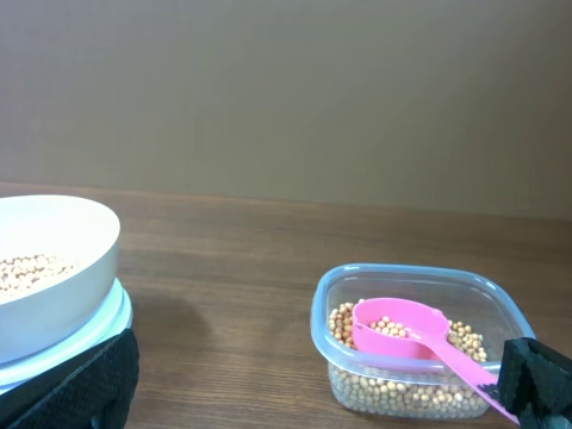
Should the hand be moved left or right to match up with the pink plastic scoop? Right
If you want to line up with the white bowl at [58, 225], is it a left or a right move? Left
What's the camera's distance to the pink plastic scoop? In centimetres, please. 25.3 centimeters
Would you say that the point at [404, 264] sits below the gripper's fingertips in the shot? No
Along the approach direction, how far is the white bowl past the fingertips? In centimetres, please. 24.5 centimeters
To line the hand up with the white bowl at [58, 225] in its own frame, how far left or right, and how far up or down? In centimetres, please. 24.9 centimeters left / 8.6 centimeters down
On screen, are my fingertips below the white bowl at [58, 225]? Yes
